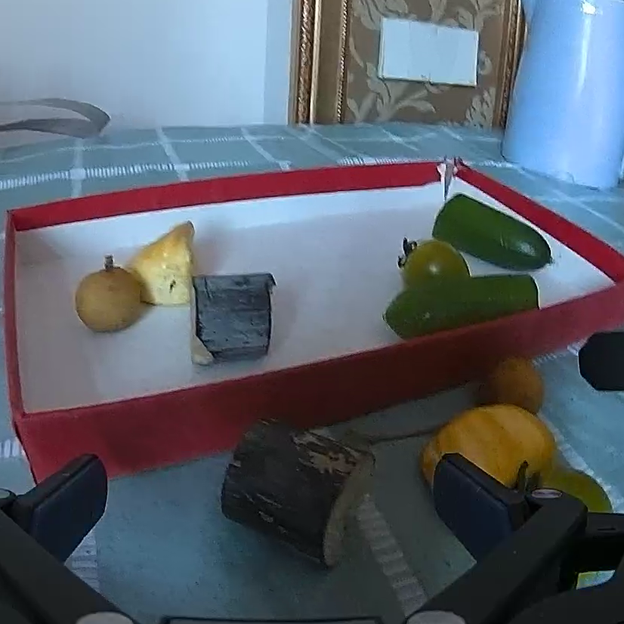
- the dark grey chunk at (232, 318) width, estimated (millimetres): 31
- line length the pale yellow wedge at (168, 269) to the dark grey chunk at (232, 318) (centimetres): 6.0
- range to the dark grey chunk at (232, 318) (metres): 0.218
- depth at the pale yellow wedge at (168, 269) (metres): 0.263
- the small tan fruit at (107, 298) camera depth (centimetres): 24.2
